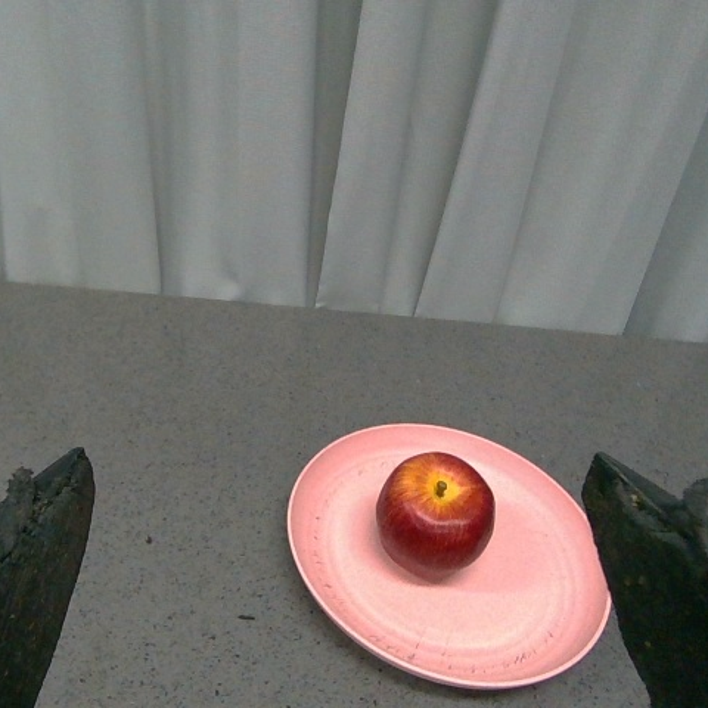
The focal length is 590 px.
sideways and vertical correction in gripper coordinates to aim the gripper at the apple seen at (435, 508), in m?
Move 0.091 m right and 0.204 m down.
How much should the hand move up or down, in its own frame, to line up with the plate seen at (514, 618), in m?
It's 0.275 m down in the gripper's frame.
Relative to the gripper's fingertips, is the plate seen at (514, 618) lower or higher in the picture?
In the picture, the plate seen at (514, 618) appears lower than the gripper's fingertips.
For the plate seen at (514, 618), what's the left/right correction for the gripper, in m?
It comes to 0.146 m right.
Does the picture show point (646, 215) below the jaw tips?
No.
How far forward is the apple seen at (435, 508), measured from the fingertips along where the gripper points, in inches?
8.0 in more.
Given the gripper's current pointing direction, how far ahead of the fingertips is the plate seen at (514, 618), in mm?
Approx. 173 mm.
